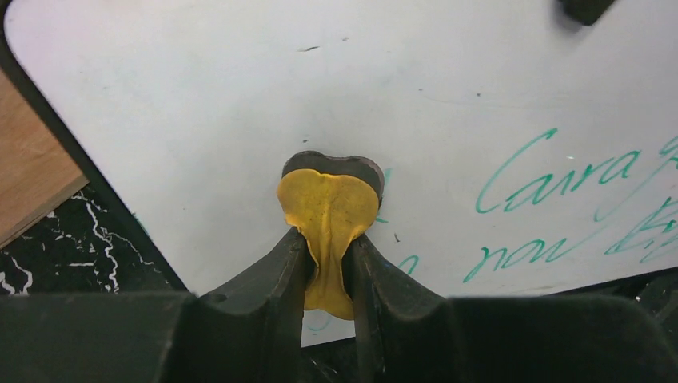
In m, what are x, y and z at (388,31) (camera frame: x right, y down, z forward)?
(0.017, -0.051, 0.107)

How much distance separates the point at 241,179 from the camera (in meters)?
0.132

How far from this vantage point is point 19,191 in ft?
0.762

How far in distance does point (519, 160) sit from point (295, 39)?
10.3 cm

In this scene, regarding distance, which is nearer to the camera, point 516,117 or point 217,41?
point 217,41

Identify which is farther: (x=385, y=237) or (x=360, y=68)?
(x=385, y=237)

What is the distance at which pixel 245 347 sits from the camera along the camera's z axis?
50 millimetres

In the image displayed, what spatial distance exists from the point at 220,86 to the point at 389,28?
0.056 m

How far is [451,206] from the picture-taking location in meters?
0.154

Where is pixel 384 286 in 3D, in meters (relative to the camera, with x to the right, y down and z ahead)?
(0.013, 0.022, 0.085)

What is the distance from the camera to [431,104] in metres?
0.124

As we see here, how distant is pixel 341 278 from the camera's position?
4.93 inches

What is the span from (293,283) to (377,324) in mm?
41

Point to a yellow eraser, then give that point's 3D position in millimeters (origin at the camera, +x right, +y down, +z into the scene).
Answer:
[329, 203], at (-1, 3, 116)

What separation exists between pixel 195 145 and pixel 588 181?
0.558ft

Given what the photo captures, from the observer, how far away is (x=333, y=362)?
0.219 meters

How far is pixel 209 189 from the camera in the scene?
13.3 centimetres

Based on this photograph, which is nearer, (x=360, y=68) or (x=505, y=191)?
(x=360, y=68)
